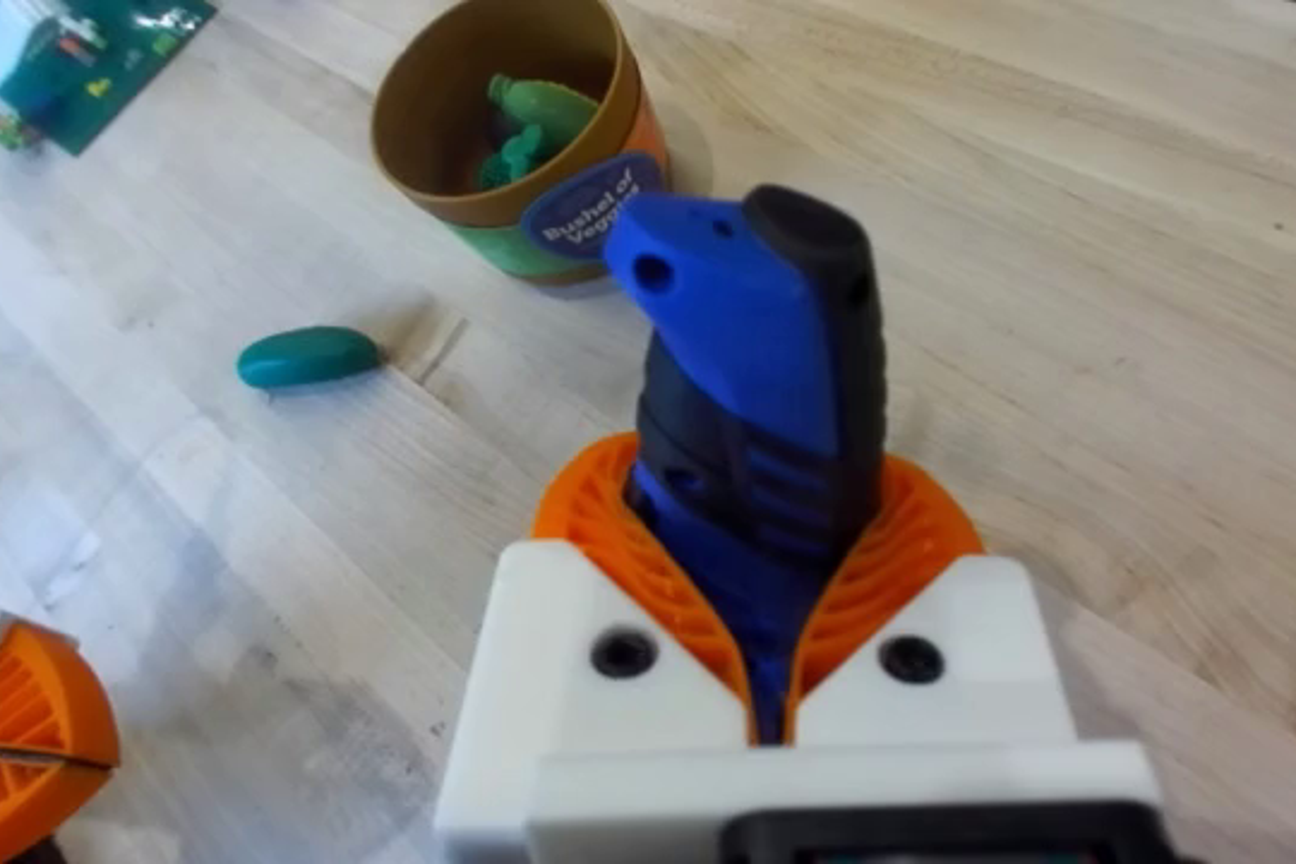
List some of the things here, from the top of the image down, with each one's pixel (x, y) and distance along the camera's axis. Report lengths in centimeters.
1. green toy vegetable: [562, 114]; 45.0 cm
2. green toy vegetable: [526, 150]; 44.6 cm
3. green toy vegetable: [308, 354]; 49.4 cm

